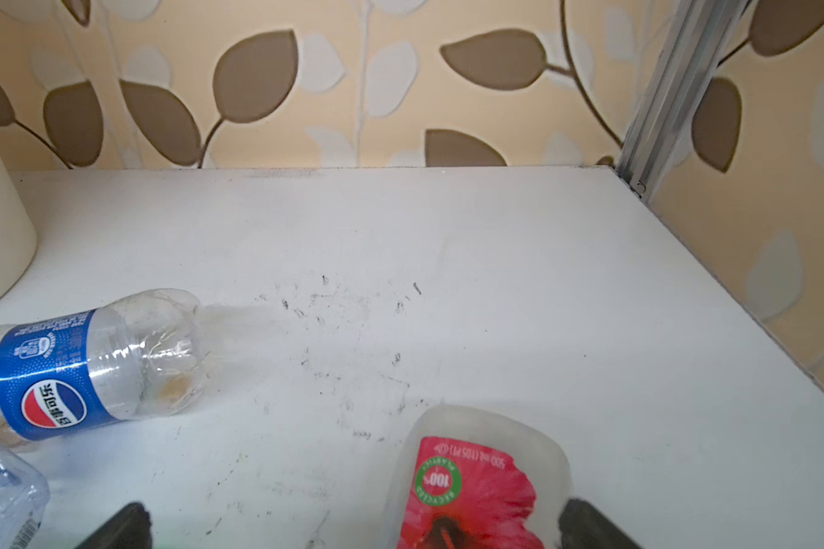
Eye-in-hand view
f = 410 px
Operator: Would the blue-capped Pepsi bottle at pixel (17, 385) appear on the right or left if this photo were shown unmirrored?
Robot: Left
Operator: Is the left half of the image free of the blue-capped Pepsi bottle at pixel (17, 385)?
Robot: No
